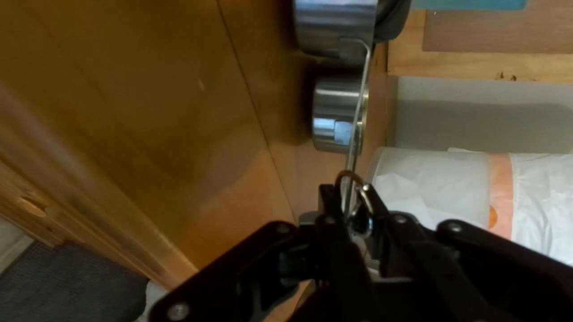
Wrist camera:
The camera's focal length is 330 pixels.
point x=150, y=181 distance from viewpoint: 12.3cm.
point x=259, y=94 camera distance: 17.8cm.
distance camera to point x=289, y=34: 19.5cm.
